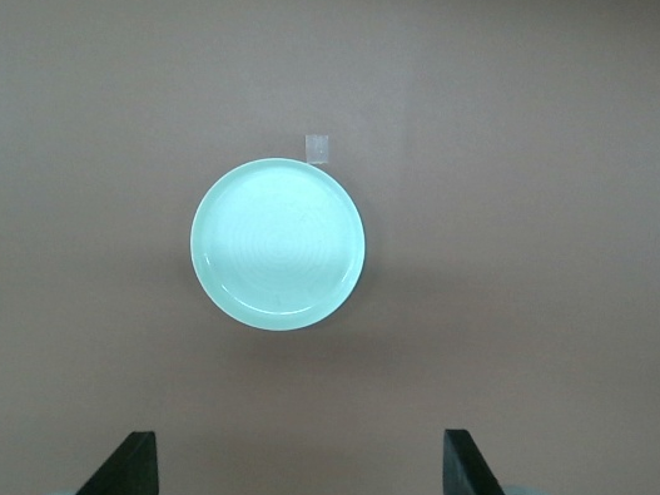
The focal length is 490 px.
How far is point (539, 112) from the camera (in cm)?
51.5
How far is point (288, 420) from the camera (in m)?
0.564
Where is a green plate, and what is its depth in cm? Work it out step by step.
Pixel: (278, 242)
Edges: (190, 244), (363, 244)
Span in pixels = 363 − 190 = 173 px
True span ≈ 18.5 cm
Depth = focal length × true span / span in pixels = 490 × 18.5 / 173 = 52.4 cm
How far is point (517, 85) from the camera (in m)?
0.511
